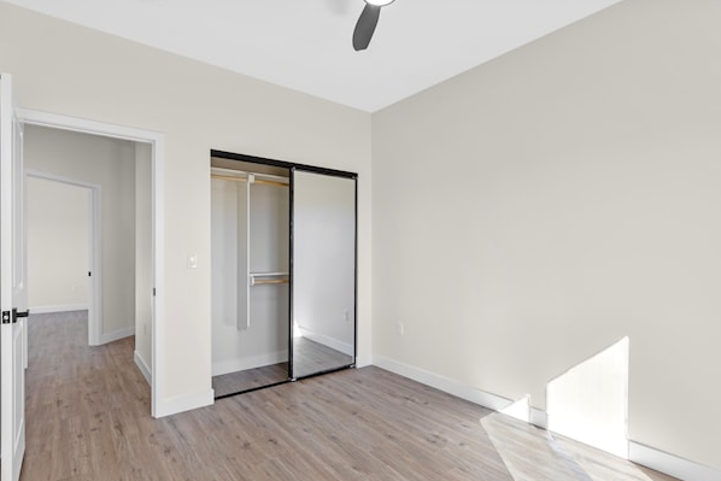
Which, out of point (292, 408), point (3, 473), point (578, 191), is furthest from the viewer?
point (292, 408)

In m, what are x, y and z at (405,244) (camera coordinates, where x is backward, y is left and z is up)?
(-3.82, -0.44, -0.04)

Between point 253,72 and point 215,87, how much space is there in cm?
36

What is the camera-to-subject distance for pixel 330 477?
7.05 feet

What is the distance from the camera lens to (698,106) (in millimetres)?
2090

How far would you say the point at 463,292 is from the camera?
3.28 meters

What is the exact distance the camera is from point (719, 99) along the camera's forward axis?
202 cm

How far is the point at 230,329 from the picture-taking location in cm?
389

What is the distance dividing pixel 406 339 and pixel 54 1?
143 inches

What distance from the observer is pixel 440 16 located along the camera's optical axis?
8.25 ft

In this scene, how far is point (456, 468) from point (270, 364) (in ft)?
7.92

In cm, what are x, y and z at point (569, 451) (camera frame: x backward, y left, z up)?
(-243, -131, -133)

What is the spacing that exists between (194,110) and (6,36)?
112 cm

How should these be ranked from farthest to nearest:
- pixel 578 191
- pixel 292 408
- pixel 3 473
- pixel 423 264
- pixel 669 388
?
pixel 423 264 > pixel 292 408 > pixel 578 191 > pixel 669 388 > pixel 3 473

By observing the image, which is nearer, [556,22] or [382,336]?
[556,22]

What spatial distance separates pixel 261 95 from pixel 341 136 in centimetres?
91

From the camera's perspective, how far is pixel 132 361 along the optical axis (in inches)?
173

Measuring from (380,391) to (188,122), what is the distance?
8.98 ft

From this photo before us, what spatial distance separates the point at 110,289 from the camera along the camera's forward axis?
17.7 ft

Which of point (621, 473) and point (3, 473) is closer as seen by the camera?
point (3, 473)

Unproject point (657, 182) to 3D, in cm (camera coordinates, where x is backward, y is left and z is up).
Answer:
(-223, -170, 33)

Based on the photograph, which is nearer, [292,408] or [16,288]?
[16,288]

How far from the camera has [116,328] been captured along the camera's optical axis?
17.7ft
